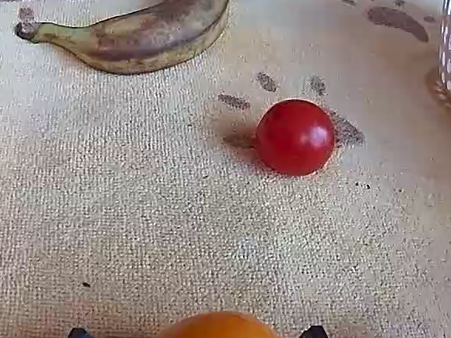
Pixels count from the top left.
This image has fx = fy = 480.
Operator: To reach the spotted banana at (151, 30) starting at the red tomato at (294, 138), which would be the wrong way to move in the image, left or right?
[1] left [2] right
Robot: [2] right
Operator: Pushing the red tomato at (294, 138) from its right side in the image, would it travel toward the edge or the middle of the photo?
[1] the edge [2] the middle
Robot: [2] the middle
